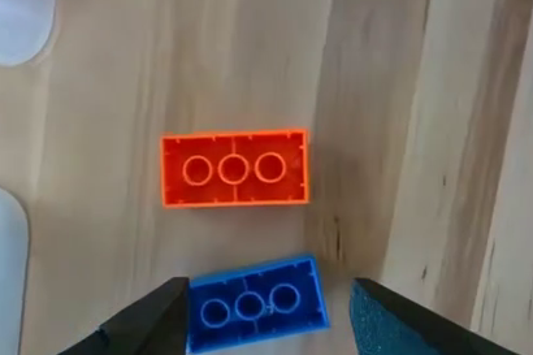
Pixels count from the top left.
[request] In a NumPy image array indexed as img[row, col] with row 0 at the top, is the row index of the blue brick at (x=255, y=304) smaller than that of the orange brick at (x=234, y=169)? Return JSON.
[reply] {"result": "no"}
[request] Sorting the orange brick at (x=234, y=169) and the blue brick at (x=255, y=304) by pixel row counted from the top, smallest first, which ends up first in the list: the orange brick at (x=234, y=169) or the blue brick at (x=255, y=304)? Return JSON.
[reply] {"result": "the orange brick"}
